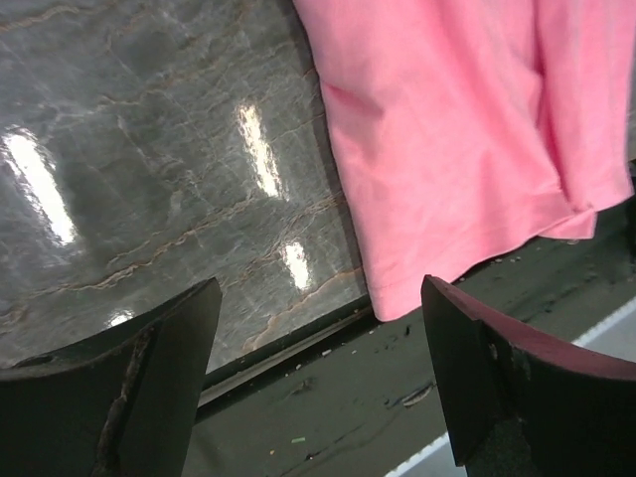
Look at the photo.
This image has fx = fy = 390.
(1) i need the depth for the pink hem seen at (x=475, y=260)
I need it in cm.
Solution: About 23.7 cm from the camera.
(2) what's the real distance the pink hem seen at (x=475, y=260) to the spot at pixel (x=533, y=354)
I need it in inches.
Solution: Around 6.7 in, point to point.
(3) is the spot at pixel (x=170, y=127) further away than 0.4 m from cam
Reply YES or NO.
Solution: NO
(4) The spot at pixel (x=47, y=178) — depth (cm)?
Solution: I'd estimate 14.3 cm.
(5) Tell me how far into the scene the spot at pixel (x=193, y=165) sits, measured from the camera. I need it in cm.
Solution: The spot at pixel (x=193, y=165) sits about 16.4 cm away.
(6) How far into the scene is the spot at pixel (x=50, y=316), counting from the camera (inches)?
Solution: Maybe 6.1 in.
